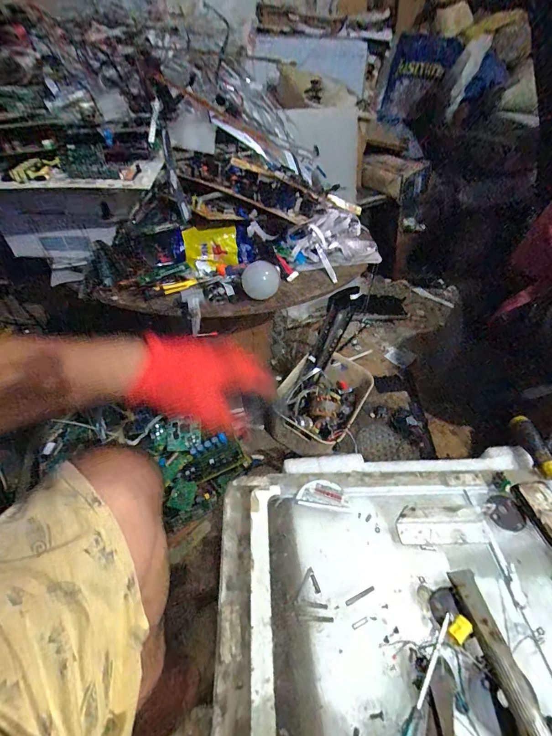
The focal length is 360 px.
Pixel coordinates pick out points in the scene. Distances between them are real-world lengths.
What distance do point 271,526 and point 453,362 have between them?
33.24 inches

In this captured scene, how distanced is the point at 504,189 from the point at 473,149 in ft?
0.872

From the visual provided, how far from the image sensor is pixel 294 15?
5.194ft

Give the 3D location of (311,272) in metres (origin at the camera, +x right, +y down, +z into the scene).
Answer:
(0.071, -0.192, 0.719)

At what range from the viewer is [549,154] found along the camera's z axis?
154.8cm

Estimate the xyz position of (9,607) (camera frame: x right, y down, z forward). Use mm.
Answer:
(-242, 218, 324)

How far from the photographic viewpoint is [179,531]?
2.672 ft

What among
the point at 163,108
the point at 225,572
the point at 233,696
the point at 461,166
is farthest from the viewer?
the point at 461,166

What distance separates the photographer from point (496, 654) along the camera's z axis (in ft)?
1.323

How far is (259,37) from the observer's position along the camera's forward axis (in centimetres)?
151.2

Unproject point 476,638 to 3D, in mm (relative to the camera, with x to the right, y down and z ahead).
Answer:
(236, 318, 421)

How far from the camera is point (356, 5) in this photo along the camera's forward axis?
1.643 meters

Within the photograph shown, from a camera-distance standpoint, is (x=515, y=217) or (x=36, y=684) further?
(x=515, y=217)

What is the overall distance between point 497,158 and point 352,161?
2.521ft

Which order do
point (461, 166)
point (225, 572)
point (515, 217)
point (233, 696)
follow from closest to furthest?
point (233, 696) < point (225, 572) < point (515, 217) < point (461, 166)

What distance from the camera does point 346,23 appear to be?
5.471 feet

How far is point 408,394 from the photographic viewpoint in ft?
3.772

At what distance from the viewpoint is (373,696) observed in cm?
38.9

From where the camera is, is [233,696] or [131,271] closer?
[233,696]

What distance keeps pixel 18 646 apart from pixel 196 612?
1.512ft

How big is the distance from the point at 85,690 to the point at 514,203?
6.765 ft

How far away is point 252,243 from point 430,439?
715 millimetres

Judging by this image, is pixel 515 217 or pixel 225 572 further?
pixel 515 217
